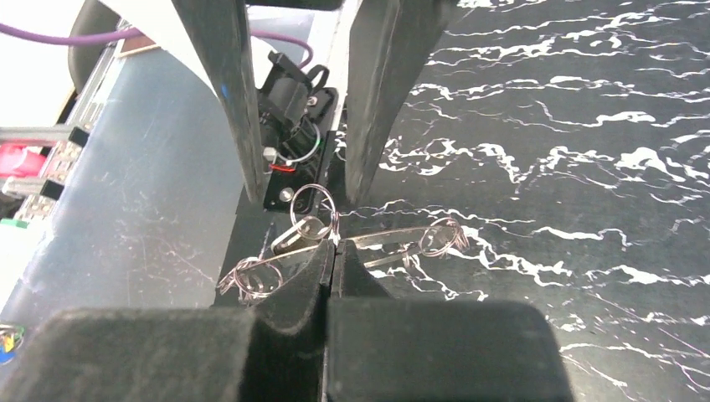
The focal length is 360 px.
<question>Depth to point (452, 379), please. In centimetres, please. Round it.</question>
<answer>approx. 3 cm</answer>
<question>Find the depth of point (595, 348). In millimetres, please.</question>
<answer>approx. 328 mm</answer>
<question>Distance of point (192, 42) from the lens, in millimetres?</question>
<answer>approx. 96 mm</answer>
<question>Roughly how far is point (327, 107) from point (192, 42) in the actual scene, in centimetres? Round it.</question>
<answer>approx. 44 cm</answer>
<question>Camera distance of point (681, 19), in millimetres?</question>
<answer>approx. 421 mm</answer>
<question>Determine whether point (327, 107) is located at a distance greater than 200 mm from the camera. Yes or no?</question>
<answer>yes</answer>
